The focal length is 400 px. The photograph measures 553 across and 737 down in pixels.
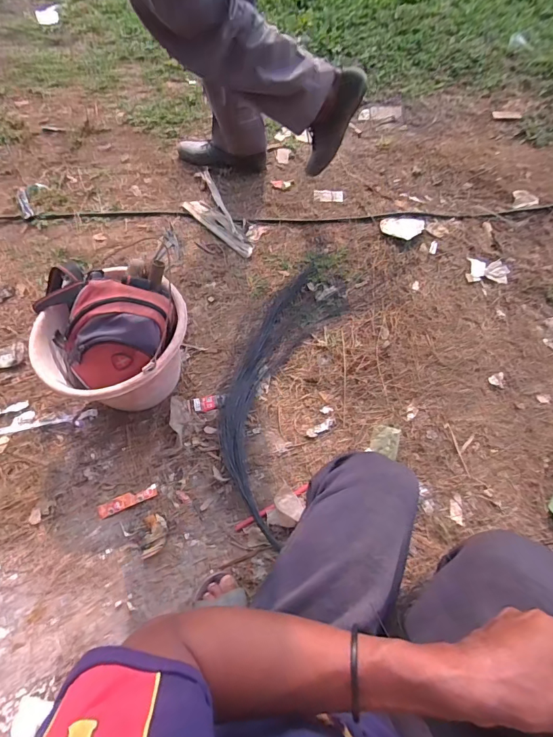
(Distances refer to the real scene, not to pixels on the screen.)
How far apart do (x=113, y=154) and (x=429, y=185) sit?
3.180 ft

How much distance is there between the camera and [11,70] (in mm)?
1367

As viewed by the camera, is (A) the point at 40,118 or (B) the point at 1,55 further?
(B) the point at 1,55

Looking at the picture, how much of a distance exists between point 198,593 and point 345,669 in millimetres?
481

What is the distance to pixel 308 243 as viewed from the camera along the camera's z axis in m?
1.095

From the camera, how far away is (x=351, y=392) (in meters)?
0.876

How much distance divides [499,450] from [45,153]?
1469mm

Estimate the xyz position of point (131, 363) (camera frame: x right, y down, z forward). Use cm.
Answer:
(-25.7, -0.9, 70.4)

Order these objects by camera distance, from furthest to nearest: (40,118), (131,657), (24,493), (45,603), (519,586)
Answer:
(40,118), (24,493), (45,603), (519,586), (131,657)

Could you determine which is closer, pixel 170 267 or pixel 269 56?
pixel 269 56

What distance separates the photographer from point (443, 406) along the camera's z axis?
0.852 m

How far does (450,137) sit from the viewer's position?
1.296m

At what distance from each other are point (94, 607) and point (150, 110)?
1405 millimetres

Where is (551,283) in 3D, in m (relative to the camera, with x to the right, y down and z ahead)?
(0.704, -0.218, 1.017)

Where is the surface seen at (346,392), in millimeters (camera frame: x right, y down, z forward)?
(155, 53, 877)

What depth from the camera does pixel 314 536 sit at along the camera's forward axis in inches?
20.23

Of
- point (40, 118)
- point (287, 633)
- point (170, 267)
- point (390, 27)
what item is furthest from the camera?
point (390, 27)

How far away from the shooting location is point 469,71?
4.763 feet

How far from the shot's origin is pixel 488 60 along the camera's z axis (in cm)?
146.9

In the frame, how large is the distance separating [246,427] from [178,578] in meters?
0.305

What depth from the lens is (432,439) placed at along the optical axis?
0.817 m

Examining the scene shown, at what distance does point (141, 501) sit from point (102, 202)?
33.80 inches

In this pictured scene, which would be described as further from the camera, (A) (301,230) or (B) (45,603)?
(A) (301,230)
